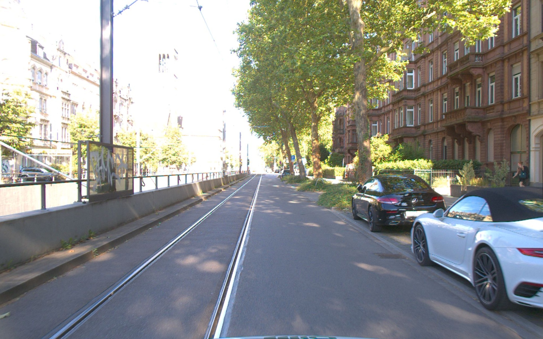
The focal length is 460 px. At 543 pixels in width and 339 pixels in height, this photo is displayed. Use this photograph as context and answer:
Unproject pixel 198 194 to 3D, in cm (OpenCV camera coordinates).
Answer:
(-410, 140, 2423)

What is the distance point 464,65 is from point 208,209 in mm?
25389

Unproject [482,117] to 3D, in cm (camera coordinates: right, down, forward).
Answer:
(1500, -345, 3324)

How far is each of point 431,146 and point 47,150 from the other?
46.0m

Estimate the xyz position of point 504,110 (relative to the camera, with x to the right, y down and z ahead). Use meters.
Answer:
(15.43, -3.60, 30.81)

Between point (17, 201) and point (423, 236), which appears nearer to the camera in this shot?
point (423, 236)

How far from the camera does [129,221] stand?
11745 mm

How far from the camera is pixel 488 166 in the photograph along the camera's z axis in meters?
32.8

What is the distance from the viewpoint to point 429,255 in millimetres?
7427

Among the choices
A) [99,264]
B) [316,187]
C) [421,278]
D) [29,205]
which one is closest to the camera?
[421,278]

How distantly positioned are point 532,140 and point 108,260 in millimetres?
27177

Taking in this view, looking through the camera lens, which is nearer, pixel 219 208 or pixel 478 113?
pixel 219 208

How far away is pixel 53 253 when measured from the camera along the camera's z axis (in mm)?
7453

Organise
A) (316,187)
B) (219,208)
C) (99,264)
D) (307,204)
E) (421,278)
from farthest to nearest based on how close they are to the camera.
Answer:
(316,187), (307,204), (219,208), (99,264), (421,278)

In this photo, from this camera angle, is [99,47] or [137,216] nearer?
[99,47]

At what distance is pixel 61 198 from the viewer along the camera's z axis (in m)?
25.8

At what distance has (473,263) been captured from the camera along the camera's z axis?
573 centimetres

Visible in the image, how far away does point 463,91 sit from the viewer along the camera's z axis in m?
36.9

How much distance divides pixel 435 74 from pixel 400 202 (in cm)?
3561

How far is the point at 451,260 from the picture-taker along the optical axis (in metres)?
6.61

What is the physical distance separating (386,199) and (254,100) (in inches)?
1645

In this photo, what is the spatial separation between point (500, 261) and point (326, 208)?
13677mm

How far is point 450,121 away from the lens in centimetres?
3629
